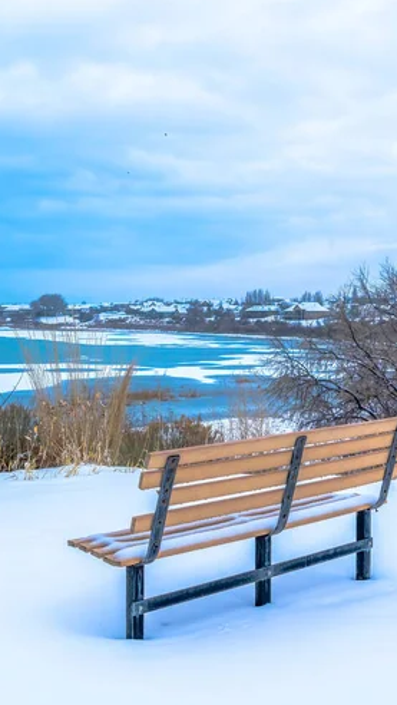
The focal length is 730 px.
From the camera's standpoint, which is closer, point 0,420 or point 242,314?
point 0,420

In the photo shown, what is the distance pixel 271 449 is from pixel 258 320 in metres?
20.2

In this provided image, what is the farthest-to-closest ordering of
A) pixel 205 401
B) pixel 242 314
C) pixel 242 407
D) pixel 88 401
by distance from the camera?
pixel 242 314 > pixel 205 401 > pixel 242 407 > pixel 88 401

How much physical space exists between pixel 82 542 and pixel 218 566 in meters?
0.95

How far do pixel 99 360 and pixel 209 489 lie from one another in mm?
4894

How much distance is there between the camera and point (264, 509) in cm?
352

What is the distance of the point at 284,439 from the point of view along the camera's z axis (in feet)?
10.4

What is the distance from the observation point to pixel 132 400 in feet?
27.6

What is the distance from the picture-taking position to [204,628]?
9.95 feet

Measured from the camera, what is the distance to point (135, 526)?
2.80m

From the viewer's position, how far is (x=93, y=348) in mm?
7923

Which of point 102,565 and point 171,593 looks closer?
point 171,593

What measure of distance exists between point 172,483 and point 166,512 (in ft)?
0.43

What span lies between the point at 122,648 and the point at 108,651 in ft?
0.20

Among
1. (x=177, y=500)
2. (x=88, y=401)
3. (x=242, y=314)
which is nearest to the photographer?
(x=177, y=500)

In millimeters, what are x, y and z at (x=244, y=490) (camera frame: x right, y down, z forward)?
(195, 588, 3125)

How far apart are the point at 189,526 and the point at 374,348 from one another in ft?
48.8

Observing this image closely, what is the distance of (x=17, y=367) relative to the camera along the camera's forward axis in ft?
24.8

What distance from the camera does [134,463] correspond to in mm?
7235

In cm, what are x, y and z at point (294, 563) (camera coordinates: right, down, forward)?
(44, 97, 337)

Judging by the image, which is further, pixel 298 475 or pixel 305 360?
pixel 305 360

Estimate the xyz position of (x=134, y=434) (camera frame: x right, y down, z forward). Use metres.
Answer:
(-0.70, 0.89, 7.95)

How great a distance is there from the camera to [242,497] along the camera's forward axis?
318cm
